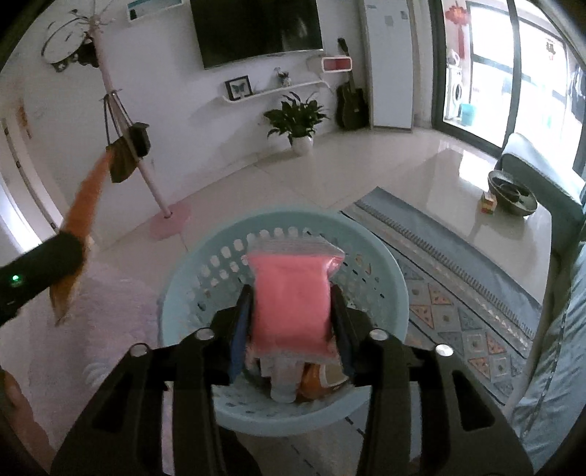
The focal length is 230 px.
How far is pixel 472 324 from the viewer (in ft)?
1.143

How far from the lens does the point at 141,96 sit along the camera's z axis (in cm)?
100.0

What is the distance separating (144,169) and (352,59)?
2096 millimetres

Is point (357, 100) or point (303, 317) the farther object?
point (357, 100)

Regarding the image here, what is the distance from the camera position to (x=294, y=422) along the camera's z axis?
12.4cm

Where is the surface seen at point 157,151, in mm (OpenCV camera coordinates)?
(-950, -605, 1289)

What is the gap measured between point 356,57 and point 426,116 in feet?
3.350

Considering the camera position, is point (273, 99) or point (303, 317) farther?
point (273, 99)

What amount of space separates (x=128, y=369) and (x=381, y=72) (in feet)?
7.940

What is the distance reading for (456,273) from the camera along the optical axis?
444mm

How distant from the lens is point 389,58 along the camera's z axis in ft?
4.819

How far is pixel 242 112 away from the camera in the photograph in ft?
4.916

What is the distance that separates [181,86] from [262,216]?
147.6cm

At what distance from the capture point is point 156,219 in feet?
4.791

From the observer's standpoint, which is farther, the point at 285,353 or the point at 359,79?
the point at 359,79

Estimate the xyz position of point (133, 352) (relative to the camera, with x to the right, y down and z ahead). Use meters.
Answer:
(-0.060, 0.043, 0.061)

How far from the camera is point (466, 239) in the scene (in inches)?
19.97

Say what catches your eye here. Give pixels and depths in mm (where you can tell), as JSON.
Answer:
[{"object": "cardboard sheet", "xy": [84, 205]}, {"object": "pale bottle", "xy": [282, 381]}, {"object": "light blue perforated basket", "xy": [205, 264], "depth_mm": 282}, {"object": "patterned rug", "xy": [458, 278], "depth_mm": 434}, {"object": "pink plastic packet", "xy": [291, 300], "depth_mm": 107}]
